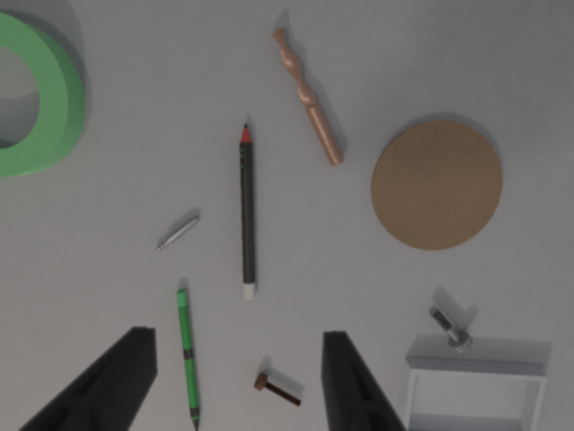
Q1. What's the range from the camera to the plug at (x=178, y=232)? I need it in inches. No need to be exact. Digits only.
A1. 12

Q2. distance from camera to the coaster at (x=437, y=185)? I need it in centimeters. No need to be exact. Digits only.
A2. 31

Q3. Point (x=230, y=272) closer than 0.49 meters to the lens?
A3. yes

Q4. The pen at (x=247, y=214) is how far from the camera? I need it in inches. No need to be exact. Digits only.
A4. 12

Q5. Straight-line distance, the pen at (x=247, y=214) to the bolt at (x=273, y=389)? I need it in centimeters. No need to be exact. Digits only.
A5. 16

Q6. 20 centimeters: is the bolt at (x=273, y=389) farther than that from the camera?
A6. yes

